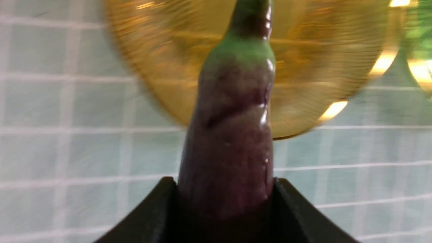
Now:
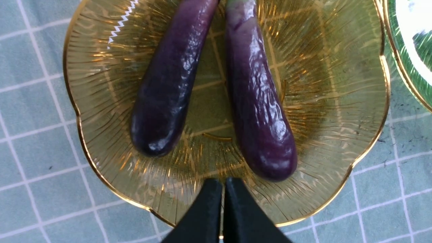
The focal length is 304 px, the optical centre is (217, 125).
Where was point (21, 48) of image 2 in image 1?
out of view
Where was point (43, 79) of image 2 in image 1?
out of view
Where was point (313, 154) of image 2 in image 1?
[298, 94]
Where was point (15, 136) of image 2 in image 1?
out of view
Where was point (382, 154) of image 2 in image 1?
[354, 117]
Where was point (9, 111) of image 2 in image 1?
out of view
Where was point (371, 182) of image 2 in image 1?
[340, 140]
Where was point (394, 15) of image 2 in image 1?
out of view
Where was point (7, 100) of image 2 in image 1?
out of view
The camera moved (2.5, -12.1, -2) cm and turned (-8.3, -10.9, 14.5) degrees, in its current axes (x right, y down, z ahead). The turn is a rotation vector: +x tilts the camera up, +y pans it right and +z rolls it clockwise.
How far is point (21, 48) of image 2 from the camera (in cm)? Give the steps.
Match in image 1: out of view, so can't triangulate
Depth by eye ~ 24.8 cm
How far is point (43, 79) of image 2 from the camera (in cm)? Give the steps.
Match in image 1: out of view, so can't triangulate
Depth by eye ~ 25.3 cm
